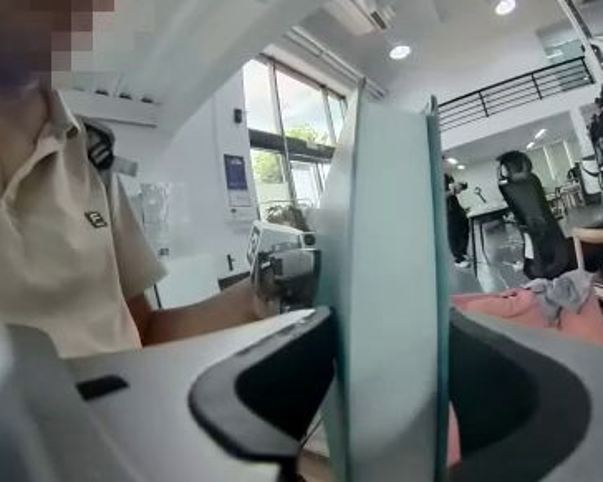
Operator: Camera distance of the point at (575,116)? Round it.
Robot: ~3.2m
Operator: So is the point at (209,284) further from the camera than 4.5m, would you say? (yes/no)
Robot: No
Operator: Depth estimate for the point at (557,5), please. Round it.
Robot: ~2.3m
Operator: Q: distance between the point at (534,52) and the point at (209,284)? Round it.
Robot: ~8.5m
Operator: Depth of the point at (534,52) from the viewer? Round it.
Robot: ~3.4m
